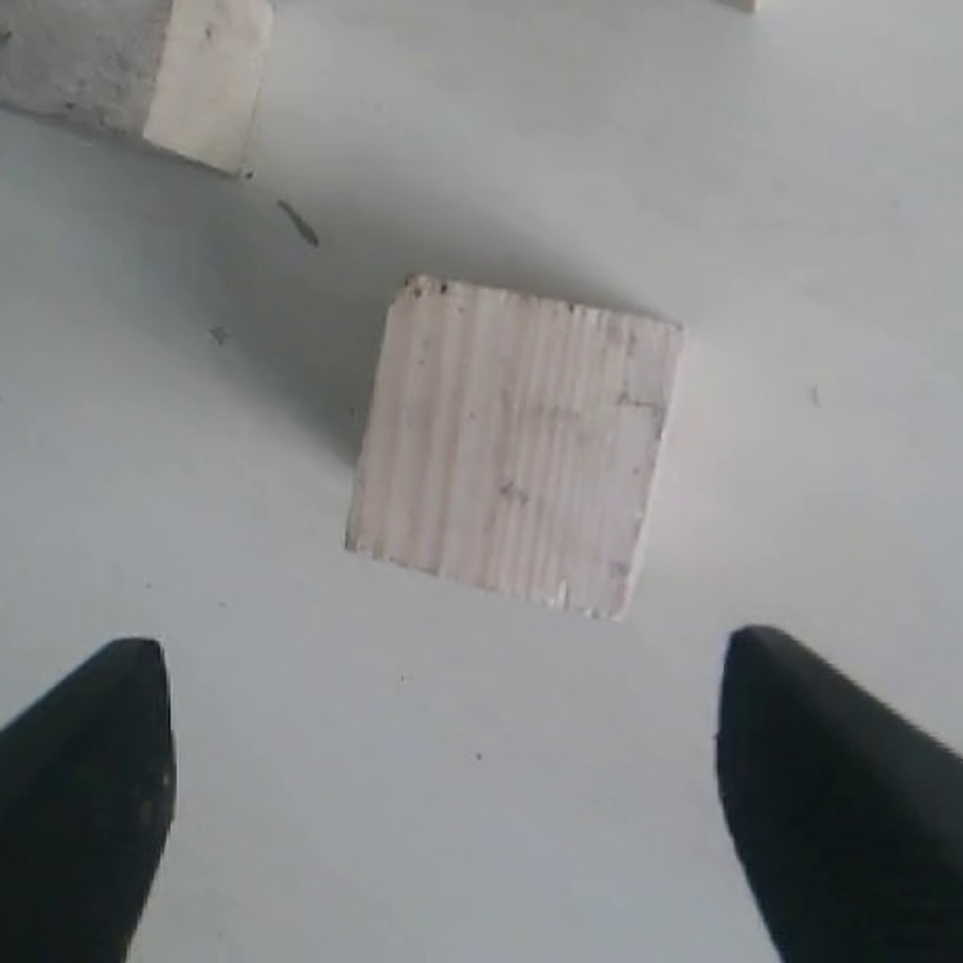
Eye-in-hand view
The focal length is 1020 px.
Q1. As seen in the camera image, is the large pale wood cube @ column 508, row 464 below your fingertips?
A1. No.

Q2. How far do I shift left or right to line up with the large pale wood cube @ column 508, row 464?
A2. Close to 12 mm right.

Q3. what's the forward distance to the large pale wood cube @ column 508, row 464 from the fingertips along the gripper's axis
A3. Looks like 57 mm.

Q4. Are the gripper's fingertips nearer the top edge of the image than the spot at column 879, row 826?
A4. Yes.

